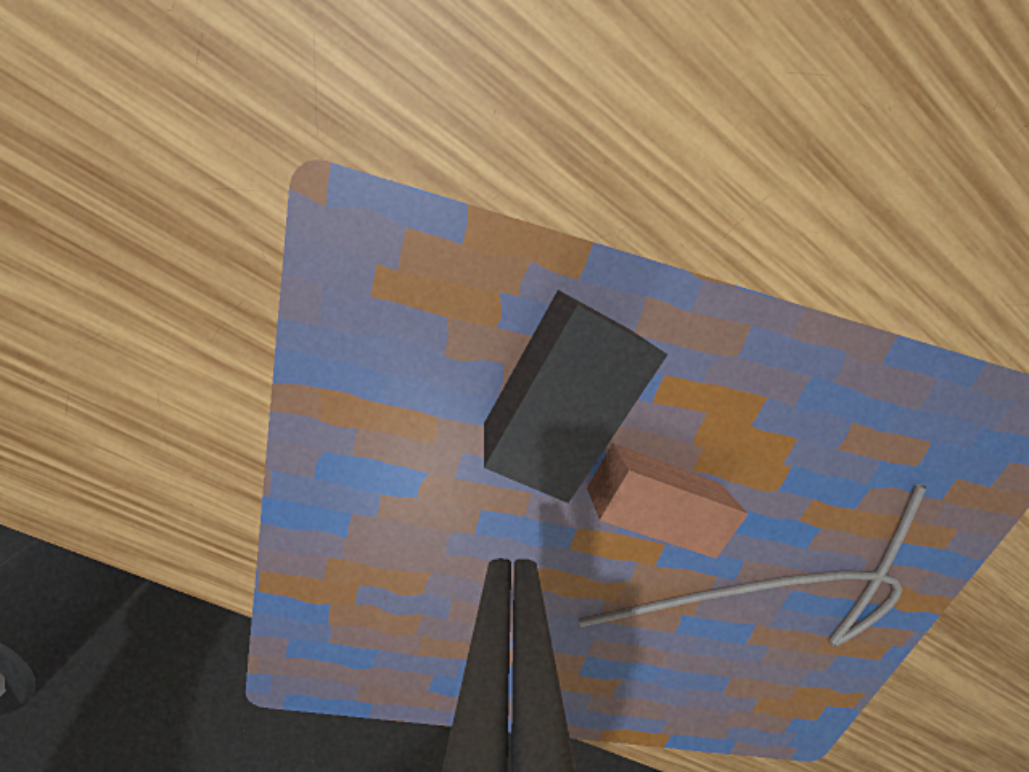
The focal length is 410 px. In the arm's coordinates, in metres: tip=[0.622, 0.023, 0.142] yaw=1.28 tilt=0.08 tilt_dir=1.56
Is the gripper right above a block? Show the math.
Block: pixel (566, 398)
Going straight down, the gripper lands at: (496, 376)
Offset right in the image: about 0.033 m
Offset up in the image: about 0.007 m (measured parallel to the ground, though from here the point appears below the landing spot)
Image right, in the arm's axes = (cos(yaw), sin(yaw)) = (cos(1.28), sin(1.28)) = (0.287, 0.958)
Image up, in the arm's axes = (-sin(yaw), cos(yaw)) = (-0.958, 0.287)
Move = offset right * image right + offset up * image up = 0.033 * (0.287, 0.958) + 0.007 * (-0.958, 0.287) = (0.003, 0.034) m
Goal = tip + move = (0.622, 0.023) + (0.003, 0.034) = (0.625, 0.057) m
Length of the move = sqrt(0.003^2 + 0.034^2) = 0.034 m
Lined up (within 0.02 m)? 0.034 >= 0.02, so no
